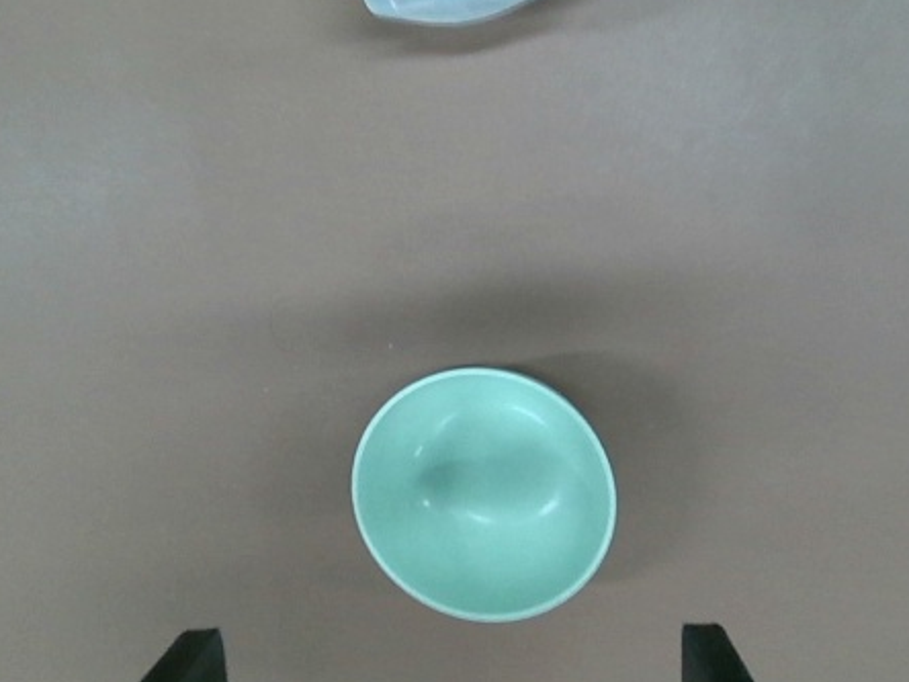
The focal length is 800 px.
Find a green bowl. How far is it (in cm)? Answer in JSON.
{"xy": [482, 474], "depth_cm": 44.0}
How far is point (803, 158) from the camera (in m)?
0.39
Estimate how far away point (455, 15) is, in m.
0.35
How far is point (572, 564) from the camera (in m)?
0.42
